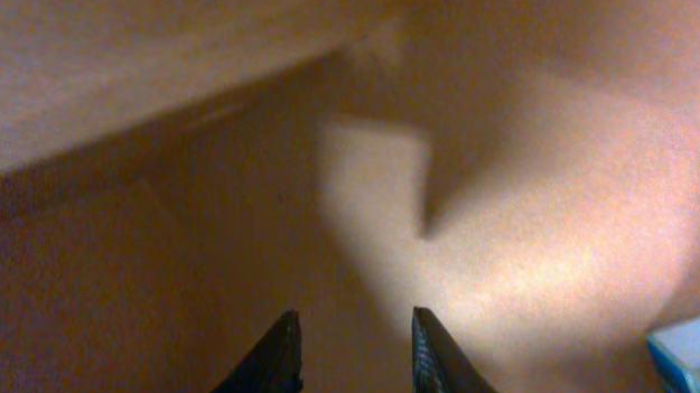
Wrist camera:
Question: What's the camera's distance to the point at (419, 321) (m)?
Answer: I'd say 0.085 m.

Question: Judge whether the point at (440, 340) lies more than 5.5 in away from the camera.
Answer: No

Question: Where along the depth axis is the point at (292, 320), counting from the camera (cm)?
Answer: Approximately 8.5 cm.

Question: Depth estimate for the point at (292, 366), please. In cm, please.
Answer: That's 8.1 cm.

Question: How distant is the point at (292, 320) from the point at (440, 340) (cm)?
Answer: About 3.4 cm.

